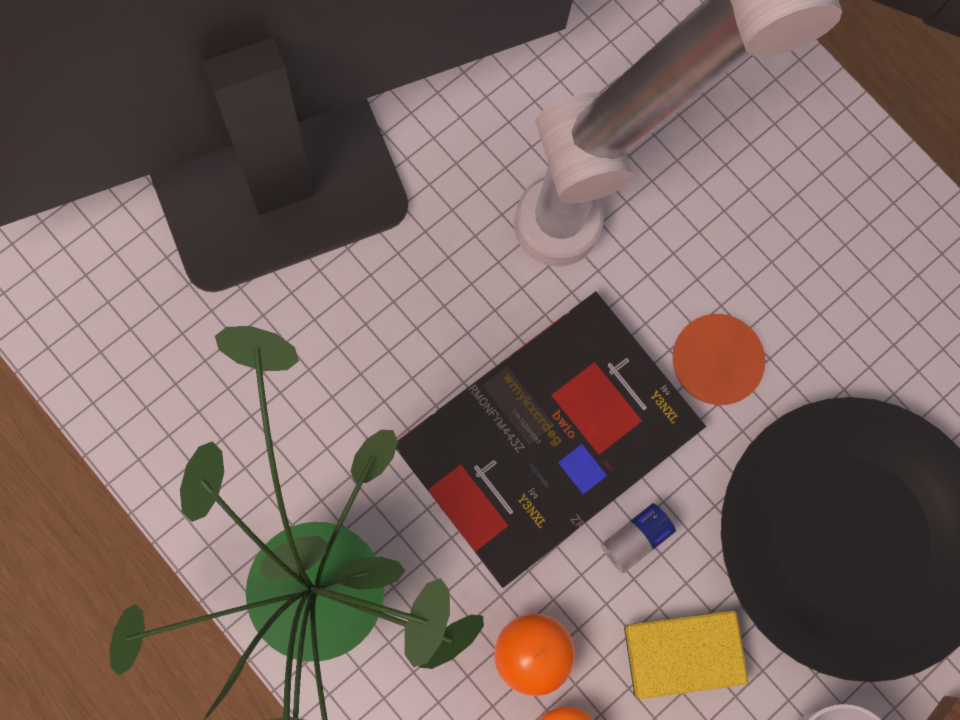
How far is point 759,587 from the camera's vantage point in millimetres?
1087

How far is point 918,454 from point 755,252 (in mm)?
243

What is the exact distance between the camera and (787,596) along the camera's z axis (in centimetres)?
109.4

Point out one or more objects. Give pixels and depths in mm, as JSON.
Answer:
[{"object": "plate", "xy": [849, 538], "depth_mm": 1112}, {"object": "monitor", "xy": [161, 111], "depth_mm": 934}]

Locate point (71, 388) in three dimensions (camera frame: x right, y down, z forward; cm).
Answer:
(-37.4, 2.6, 110.7)

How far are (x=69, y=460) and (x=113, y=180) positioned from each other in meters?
0.961

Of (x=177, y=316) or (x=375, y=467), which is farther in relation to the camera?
(x=177, y=316)

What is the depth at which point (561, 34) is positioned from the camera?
3.973 feet

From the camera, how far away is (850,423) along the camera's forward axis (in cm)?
112.4

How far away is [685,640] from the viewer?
1.063m

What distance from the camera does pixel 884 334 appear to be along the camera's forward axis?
116.1 cm

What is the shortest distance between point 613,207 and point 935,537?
43.0 cm

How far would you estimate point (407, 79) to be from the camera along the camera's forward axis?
1052mm

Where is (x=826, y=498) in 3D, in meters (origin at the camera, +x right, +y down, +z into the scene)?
(0.320, 0.128, 1.119)

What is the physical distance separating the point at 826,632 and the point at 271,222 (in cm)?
63.3

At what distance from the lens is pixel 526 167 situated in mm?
1178

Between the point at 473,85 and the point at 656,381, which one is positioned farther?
the point at 473,85
